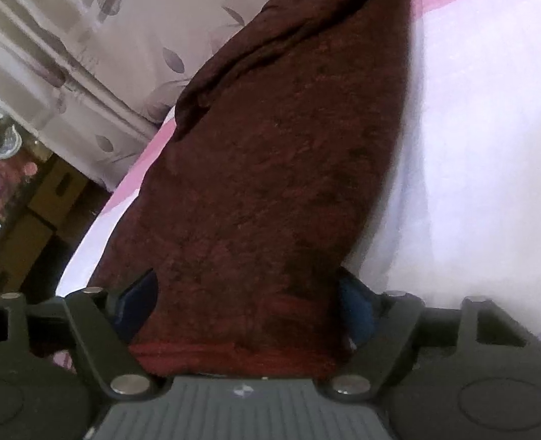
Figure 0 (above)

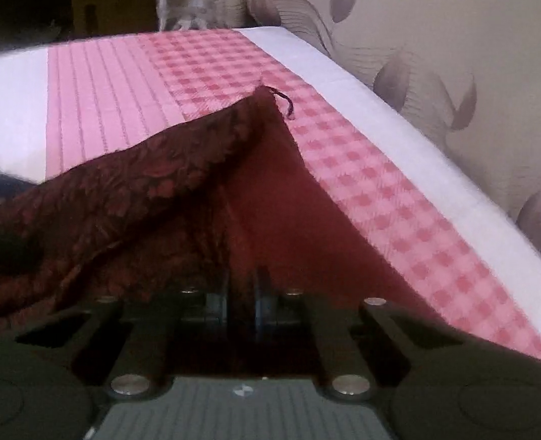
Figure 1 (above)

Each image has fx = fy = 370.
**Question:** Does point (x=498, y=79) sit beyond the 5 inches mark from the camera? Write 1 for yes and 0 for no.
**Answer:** 1

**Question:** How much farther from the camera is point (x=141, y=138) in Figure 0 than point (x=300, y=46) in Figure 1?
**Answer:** 20.6 inches

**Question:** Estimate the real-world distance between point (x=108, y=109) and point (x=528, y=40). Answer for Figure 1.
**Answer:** 15.9 inches

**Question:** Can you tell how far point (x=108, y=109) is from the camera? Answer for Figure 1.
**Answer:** 13.5 inches

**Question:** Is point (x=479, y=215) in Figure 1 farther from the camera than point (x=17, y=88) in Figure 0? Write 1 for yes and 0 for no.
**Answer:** 0

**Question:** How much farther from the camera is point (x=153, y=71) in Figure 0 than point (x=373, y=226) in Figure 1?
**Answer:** 24.3 inches

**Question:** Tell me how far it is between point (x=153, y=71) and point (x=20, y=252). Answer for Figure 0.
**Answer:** 31.2 inches

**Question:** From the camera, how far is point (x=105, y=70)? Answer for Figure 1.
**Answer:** 16.0 inches

